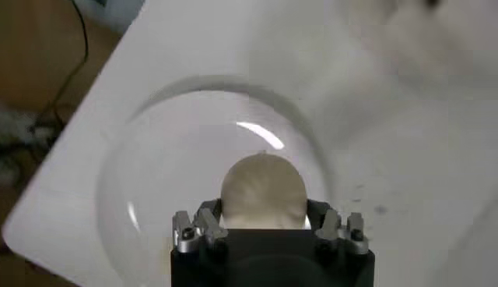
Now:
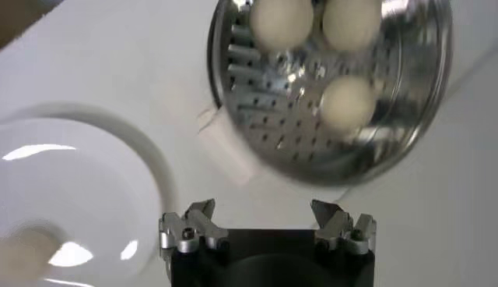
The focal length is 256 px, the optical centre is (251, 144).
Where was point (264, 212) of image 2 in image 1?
[448, 165]
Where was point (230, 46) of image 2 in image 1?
out of view
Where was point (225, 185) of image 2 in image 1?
[391, 138]
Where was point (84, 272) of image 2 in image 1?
hidden
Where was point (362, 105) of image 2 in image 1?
out of view
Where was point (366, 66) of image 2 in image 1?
out of view
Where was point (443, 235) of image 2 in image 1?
out of view
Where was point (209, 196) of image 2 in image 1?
[374, 156]
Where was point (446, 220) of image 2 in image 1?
out of view
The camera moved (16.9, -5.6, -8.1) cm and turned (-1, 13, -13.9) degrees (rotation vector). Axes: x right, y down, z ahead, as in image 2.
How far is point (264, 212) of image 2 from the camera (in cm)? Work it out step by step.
In image 1: (448, 165)
Lens distortion: small
Without the rotation = (448, 165) rotated by (1, -13, 13.9) degrees = (360, 192)
Disparity in x = 360 - 264 = 96 px
Pixels from centre = 360 - 251 = 109 px
Depth = (focal length * move right - pixels from centre * move ahead) / disparity = (256 * 16.9 - 109 * (-8.1)) / 96 = (4326.4 - (-882.9)) / 96 = 5209.3 / 96 = 54.3 cm
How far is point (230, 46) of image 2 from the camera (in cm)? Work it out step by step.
In image 1: out of view, so can't triangulate
Depth ≈ 31.3 cm
